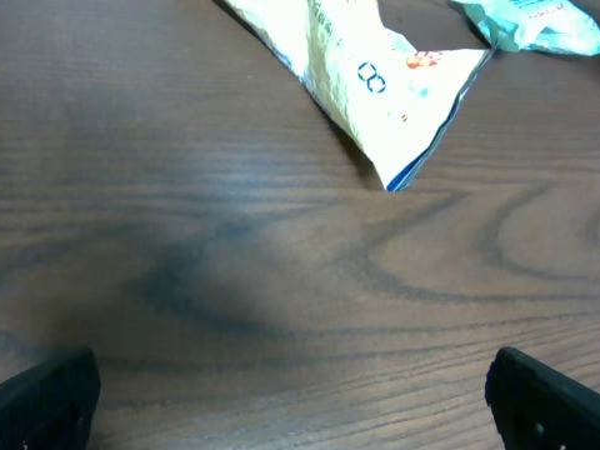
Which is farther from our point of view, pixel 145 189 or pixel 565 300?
pixel 565 300

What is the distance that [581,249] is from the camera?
11.50 inches

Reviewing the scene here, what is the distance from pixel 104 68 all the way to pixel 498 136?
0.279 meters

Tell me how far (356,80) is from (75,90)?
0.157 m

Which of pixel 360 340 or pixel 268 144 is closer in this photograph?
pixel 360 340

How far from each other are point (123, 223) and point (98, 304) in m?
0.042

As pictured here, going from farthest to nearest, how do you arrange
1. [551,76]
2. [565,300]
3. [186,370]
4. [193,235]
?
[551,76] > [565,300] > [193,235] > [186,370]

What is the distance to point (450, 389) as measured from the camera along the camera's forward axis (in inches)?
8.69

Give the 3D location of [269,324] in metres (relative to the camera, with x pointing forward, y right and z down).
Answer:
(0.205, -0.016, 0.050)

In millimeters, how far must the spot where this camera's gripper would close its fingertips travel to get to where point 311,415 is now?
115

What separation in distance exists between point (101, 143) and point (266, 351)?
0.461ft

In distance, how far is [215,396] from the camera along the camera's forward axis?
0.184 meters

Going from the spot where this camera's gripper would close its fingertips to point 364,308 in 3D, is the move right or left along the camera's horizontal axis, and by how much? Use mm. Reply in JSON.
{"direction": "right", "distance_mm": 38}

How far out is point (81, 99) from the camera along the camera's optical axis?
0.222 meters

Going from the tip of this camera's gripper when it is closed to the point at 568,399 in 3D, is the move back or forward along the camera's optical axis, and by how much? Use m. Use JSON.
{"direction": "back", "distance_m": 0.025}

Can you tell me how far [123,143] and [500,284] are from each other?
0.241 meters

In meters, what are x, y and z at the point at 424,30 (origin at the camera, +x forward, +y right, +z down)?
(0.337, 0.103, -0.161)

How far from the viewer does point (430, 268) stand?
0.811 feet

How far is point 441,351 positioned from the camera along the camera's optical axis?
22.8 centimetres

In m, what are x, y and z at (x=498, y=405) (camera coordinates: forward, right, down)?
(0.093, 0.045, 0.041)

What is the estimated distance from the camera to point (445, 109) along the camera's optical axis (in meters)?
0.235

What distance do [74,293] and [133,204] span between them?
5.2cm

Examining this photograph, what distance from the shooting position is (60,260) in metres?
0.186

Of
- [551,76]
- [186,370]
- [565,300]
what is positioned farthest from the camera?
[551,76]

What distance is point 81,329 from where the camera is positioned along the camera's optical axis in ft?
0.585

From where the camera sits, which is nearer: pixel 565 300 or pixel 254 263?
pixel 254 263

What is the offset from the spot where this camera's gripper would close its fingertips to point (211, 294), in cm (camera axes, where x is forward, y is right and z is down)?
(10.7, -4.1, 0.1)
